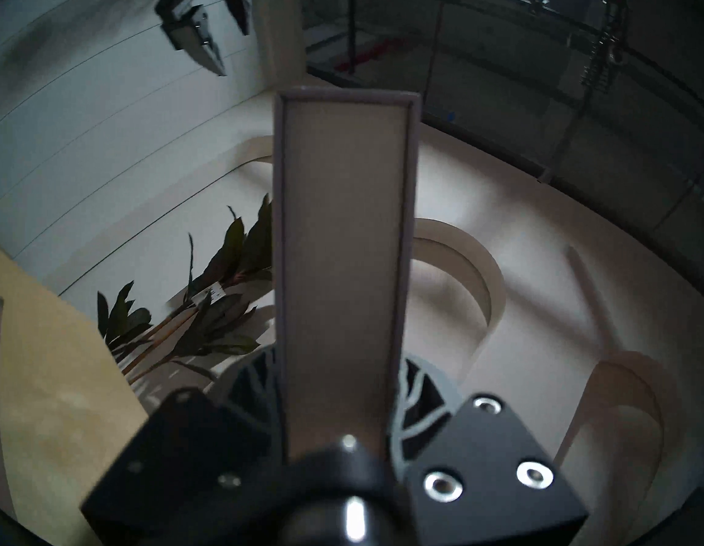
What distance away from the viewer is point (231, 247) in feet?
4.050

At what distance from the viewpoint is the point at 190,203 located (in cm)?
199.8

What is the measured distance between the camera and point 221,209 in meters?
1.973

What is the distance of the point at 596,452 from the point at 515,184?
1638mm

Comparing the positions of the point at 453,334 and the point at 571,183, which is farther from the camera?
the point at 571,183

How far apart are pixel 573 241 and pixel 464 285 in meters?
0.730

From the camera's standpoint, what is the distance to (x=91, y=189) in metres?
1.734

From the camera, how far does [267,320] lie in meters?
1.363

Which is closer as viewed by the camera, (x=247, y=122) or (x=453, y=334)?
(x=453, y=334)

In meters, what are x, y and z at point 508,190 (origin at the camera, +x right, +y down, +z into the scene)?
(1.034, -0.534, 1.895)

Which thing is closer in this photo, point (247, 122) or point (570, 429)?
point (570, 429)

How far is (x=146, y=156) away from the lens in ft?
6.399

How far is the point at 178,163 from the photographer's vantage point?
1.943 metres

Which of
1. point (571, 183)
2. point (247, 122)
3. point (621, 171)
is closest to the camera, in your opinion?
point (621, 171)

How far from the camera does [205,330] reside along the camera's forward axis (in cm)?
120.4

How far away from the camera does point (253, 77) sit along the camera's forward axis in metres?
2.232

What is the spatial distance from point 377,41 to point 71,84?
2282 millimetres

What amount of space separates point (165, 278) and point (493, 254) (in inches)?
74.28

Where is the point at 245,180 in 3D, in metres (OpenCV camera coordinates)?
(-0.798, -0.690, 2.138)

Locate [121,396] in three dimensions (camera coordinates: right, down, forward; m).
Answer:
(-0.348, 0.192, 0.394)

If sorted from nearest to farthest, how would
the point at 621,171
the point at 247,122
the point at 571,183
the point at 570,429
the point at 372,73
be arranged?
1. the point at 570,429
2. the point at 621,171
3. the point at 571,183
4. the point at 247,122
5. the point at 372,73

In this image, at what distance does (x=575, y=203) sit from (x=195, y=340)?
2.374 metres

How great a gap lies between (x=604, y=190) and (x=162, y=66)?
121.50 inches
